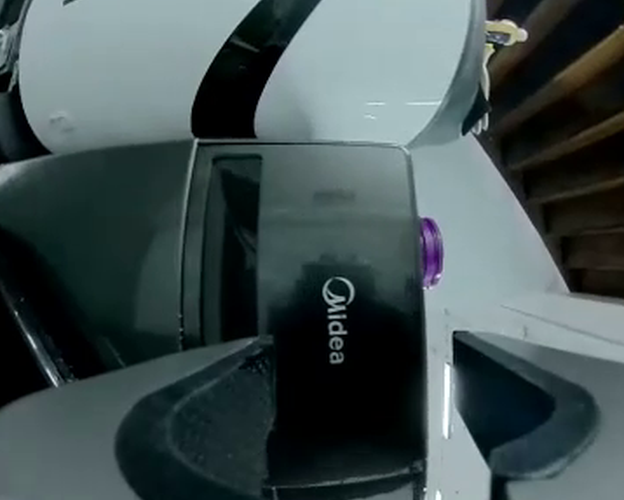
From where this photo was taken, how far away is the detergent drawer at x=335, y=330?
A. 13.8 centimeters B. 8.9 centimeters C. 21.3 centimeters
A. 13.8 centimeters
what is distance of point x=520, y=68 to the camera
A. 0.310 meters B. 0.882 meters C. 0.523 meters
B. 0.882 meters
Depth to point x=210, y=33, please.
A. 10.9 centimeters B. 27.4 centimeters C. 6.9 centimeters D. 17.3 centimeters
B. 27.4 centimeters
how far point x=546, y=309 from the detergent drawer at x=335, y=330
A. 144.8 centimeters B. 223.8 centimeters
B. 223.8 centimeters
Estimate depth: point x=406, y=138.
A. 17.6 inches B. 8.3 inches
A. 17.6 inches
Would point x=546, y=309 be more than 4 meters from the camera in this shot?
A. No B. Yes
A. No
